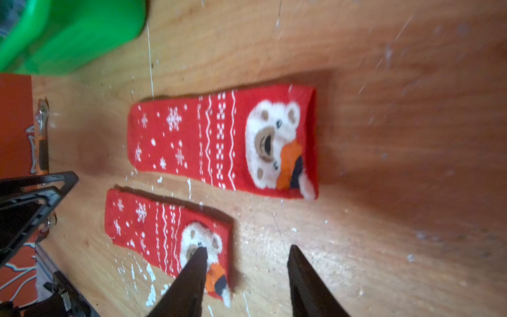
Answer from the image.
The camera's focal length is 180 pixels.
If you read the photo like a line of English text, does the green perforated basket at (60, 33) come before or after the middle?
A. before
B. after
A
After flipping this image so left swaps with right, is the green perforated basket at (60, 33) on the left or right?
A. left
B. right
B
